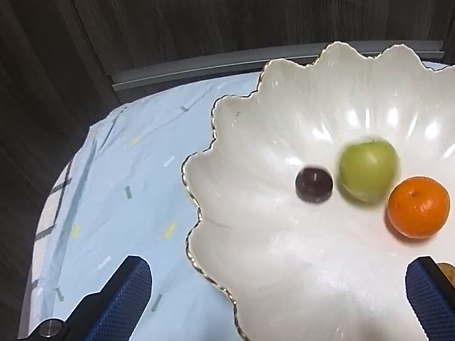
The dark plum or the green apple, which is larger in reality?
green apple
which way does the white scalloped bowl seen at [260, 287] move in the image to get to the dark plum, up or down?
up
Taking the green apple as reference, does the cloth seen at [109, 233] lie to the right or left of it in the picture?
left
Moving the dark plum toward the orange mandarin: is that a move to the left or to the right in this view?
right
